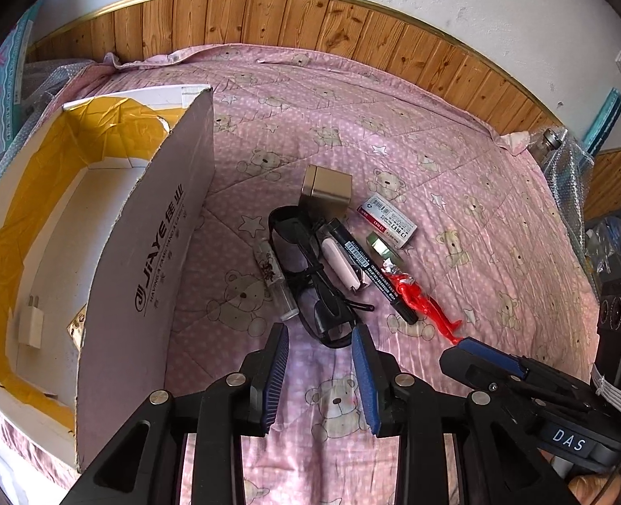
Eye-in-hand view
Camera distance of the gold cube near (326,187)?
10.3 inches

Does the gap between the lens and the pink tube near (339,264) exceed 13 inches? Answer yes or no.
no

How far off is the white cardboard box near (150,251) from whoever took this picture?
6.2 inches

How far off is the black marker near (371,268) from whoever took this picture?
9.3 inches

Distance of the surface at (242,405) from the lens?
2.7 inches

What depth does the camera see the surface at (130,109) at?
8.1 inches

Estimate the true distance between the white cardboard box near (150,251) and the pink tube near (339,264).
6.7 inches

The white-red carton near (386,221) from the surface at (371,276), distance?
3.6 inches

